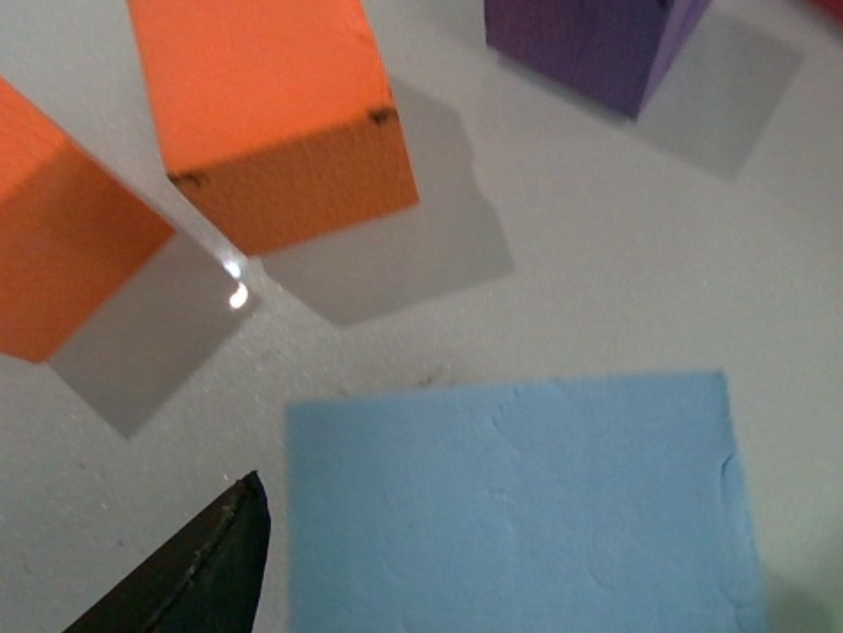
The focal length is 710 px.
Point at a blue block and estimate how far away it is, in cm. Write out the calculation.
Location: (523, 557)
Endpoints: (288, 564), (753, 553)
Span in the image = √((753 - 288)² + (564 - 553)²) = 465 px
Real span ≈ 5.8 cm
Depth = focal length · real span / span in the image = 710 · 5.8 / 465 = 8.9 cm
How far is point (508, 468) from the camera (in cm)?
9.2
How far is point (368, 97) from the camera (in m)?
0.173
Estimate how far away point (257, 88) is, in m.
0.174
